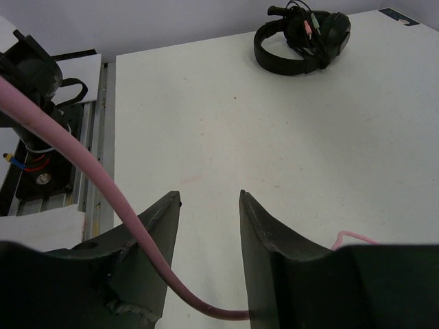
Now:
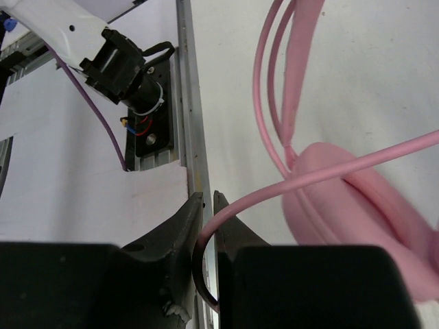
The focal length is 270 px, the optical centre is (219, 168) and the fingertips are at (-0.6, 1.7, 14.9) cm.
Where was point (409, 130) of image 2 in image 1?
[308, 185]
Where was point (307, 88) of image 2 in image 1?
[223, 147]
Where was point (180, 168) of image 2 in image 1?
[76, 213]
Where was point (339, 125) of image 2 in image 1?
[251, 179]
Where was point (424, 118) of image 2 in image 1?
[318, 177]
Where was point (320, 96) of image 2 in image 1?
[234, 155]
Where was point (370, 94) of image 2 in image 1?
[275, 157]
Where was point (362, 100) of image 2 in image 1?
[269, 161]
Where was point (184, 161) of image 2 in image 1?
[83, 208]
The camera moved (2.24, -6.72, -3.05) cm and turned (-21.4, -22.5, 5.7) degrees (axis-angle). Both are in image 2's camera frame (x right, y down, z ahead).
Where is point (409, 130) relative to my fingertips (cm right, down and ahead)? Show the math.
Same point in image 1: (308, 185)
Lens distortion: small
Corrected for the turn = (308, 185) rotated by (21.4, 22.5, -5.7) degrees = (460, 52)
Disparity in y = 52 - 130 = -78 px
Pixels from centre = 52 - 168 = -116 px
Depth = (focal length * move down - pixels from centre * move ahead) / disparity = (270 * (-6.72) - (-116) * (-3.05)) / (-78) = (-1814.4 - 353.8) / (-78) = -2168.2 / (-78) = 27.8 cm
Right of the camera ~ 19.9 cm
Down from the camera ~ -4.0 cm
Offset = (right, down, depth) - fingertips = (19.9, -4.0, 27.8) - (-0.6, 1.7, 14.9) = (20.5, -5.7, 12.9) cm
Between the fingers? no
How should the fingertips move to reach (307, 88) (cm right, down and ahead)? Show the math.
Same point in image 1: (223, 147)
Lens distortion: small
Corrected for the turn = (223, 147) rotated by (21.4, 22.5, -5.7) degrees = (335, 22)
Disparity in y = 22 - 88 = -66 px
Pixels from centre = 22 - 168 = -146 px
Depth = (focal length * move down - pixels from centre * move ahead) / disparity = (270 * (-6.72) - (-146) * (-3.05)) / (-66) = (-1814.4 - 445.3) / (-66) = -2259.7 / (-66) = 34.2 cm
Right of the camera ~ 11.2 cm
Down from the camera ~ -10.3 cm
Offset = (right, down, depth) - fingertips = (11.2, -10.3, 34.2) - (-0.6, 1.7, 14.9) = (11.8, -12.0, 19.3) cm
Between the fingers? no
